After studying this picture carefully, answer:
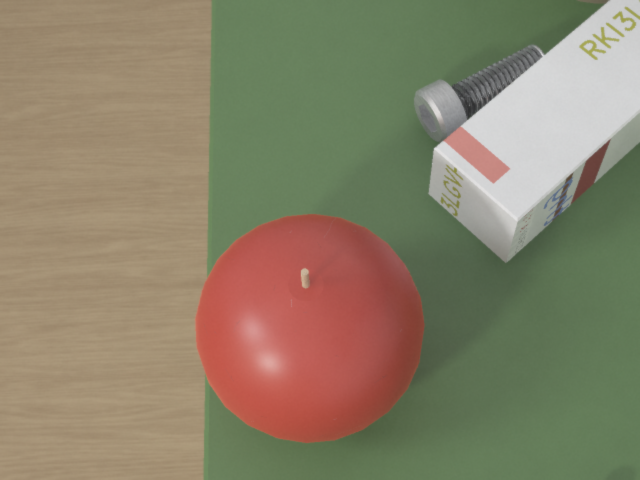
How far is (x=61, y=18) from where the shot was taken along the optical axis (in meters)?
1.360

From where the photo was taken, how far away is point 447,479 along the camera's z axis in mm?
428

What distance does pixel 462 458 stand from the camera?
16.97 inches

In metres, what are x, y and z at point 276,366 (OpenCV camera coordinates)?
(-0.014, 0.042, 0.378)

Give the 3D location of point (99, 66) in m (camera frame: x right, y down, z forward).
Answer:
(-0.255, -0.200, 1.328)

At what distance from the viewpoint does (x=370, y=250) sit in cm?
39.5

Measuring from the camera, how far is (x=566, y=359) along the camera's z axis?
0.447m

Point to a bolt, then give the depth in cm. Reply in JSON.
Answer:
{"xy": [468, 93], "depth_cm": 48.1}

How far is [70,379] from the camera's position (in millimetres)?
1161

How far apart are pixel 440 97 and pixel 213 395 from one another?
15.2cm

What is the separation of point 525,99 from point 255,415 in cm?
16.7

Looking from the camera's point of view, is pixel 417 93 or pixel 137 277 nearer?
pixel 417 93

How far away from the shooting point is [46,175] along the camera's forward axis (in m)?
1.266

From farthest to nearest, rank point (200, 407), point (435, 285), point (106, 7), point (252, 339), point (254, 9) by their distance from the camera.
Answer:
point (106, 7) > point (200, 407) > point (254, 9) > point (435, 285) > point (252, 339)

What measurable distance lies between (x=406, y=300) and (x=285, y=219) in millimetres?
52

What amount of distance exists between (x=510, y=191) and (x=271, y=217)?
10.2 centimetres

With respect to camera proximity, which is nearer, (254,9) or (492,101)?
(492,101)

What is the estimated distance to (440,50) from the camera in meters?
0.513
